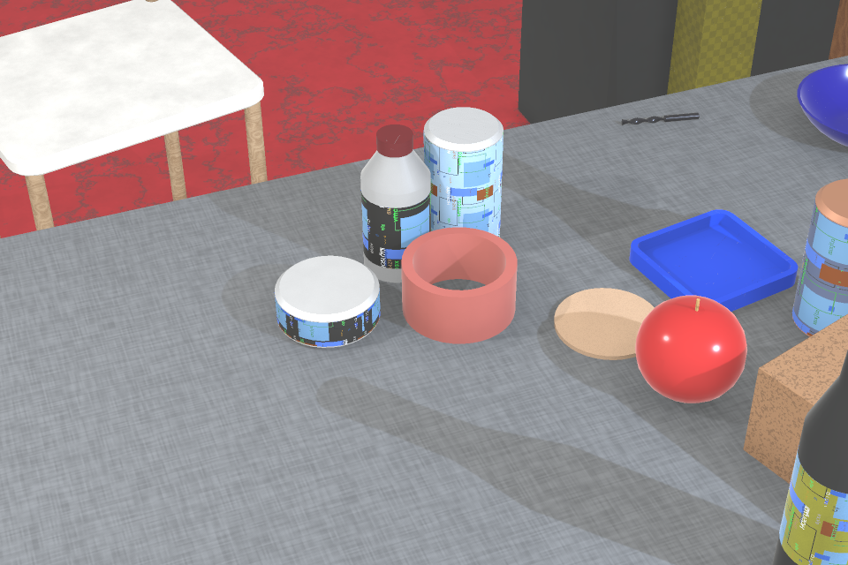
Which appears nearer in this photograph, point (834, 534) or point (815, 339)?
point (834, 534)

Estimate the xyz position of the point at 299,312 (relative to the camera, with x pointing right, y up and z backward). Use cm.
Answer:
(-9.9, -2.4, -110.3)

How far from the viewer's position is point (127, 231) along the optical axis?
1248 millimetres

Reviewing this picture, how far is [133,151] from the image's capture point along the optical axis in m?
3.00

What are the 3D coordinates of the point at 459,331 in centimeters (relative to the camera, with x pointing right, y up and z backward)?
(2.9, -3.9, -111.6)

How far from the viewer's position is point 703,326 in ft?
3.36

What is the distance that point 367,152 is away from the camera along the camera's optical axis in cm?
298.8

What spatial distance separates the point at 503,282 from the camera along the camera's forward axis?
1110 mm

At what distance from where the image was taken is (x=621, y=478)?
3.300 ft

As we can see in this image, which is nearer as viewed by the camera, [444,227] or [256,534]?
[256,534]

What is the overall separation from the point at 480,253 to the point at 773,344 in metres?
0.25

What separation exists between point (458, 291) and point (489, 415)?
105mm

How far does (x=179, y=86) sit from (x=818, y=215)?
4.751 ft

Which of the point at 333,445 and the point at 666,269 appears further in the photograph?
the point at 666,269

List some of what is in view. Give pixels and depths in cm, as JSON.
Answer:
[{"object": "can", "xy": [328, 301], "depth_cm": 111.2}]

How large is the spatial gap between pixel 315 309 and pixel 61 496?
0.24 m

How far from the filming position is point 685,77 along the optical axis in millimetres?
2648

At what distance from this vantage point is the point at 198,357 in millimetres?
1112
